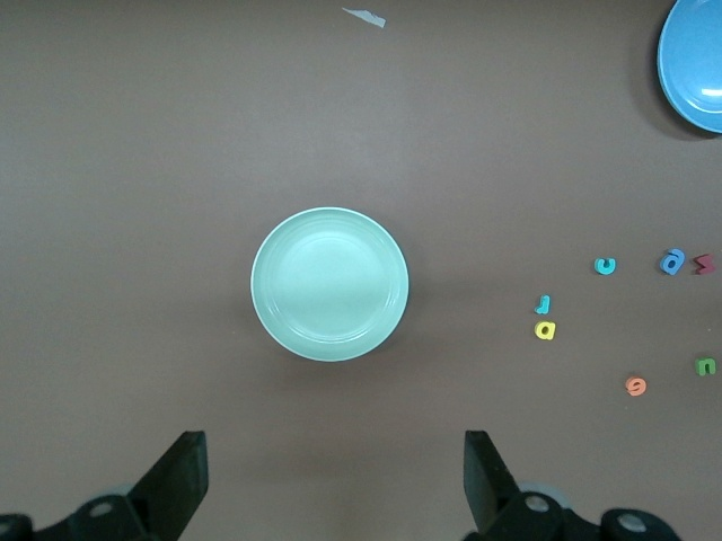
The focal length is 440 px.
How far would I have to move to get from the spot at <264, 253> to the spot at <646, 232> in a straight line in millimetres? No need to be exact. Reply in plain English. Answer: The real-world distance between the spot at <264, 253> and the spot at <646, 232> is approximately 506 millimetres.
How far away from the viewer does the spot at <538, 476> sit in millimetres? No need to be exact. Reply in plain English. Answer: The spot at <538, 476> has a depth from the camera of 628 millimetres.
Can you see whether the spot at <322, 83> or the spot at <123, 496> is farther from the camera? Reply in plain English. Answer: Of the spot at <322, 83> and the spot at <123, 496>, the one sitting further away is the spot at <322, 83>.
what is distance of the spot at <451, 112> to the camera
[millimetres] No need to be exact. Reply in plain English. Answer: The spot at <451, 112> lies at roughly 549 millimetres from the camera.
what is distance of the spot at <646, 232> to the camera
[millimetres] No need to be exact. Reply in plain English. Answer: The spot at <646, 232> is at a depth of 581 millimetres.
